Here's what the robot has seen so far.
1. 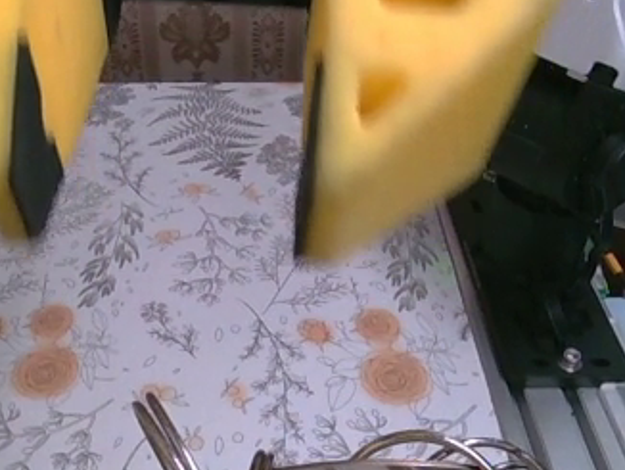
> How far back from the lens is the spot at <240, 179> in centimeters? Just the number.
57.9
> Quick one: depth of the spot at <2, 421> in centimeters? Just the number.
39.1
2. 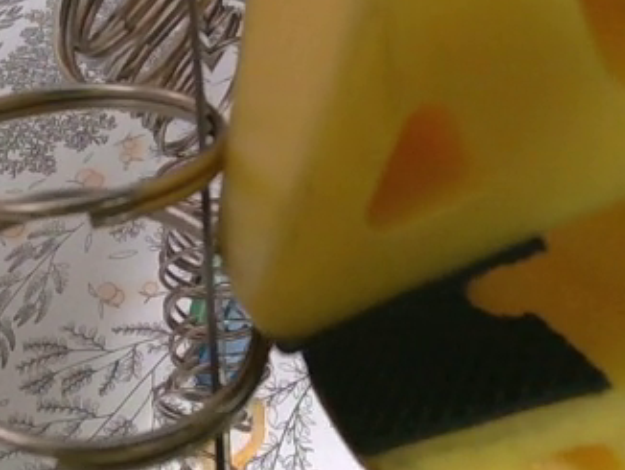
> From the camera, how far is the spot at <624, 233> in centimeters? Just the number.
5.3
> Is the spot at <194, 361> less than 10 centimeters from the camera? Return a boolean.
False
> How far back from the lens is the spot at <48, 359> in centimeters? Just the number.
32.1
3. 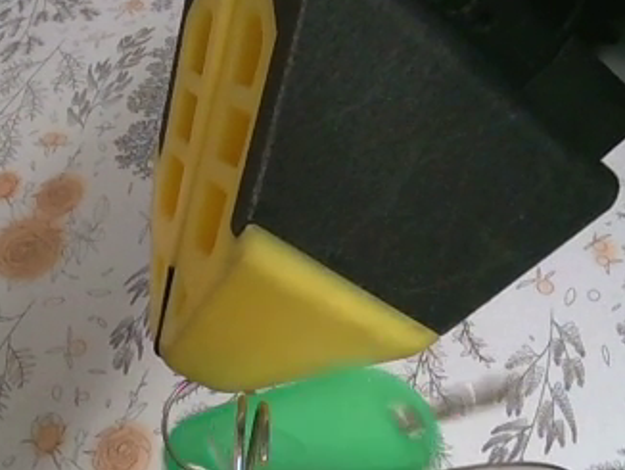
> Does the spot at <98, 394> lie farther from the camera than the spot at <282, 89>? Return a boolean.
True
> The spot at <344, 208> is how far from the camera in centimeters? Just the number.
9.5
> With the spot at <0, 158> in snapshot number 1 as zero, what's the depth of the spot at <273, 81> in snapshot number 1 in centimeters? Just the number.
68.9
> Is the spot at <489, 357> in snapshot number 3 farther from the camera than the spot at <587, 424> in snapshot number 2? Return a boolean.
True
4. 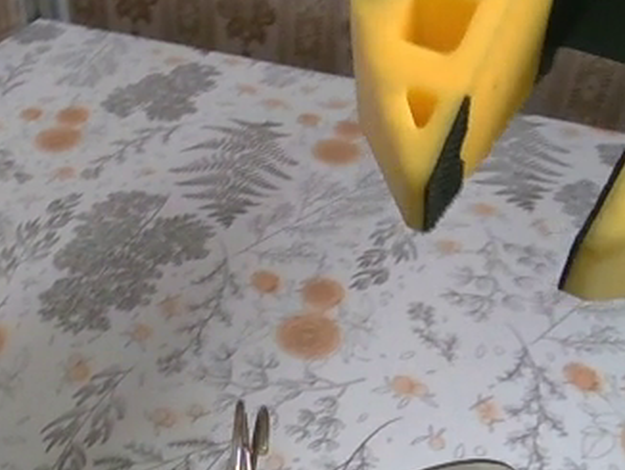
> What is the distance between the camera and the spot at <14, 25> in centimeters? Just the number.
84.9
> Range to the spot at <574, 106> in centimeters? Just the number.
75.4
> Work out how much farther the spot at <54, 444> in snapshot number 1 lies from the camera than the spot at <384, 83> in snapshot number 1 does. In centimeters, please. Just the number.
30.5
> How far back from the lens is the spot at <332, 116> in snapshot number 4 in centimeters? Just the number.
68.9
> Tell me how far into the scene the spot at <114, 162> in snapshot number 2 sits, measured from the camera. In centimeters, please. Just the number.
38.7
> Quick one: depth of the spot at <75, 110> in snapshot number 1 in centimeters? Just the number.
10.2
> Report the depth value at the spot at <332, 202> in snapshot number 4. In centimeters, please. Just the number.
58.3
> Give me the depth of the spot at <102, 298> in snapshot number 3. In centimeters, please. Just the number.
38.9
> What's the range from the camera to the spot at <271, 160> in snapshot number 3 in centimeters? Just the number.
8.9
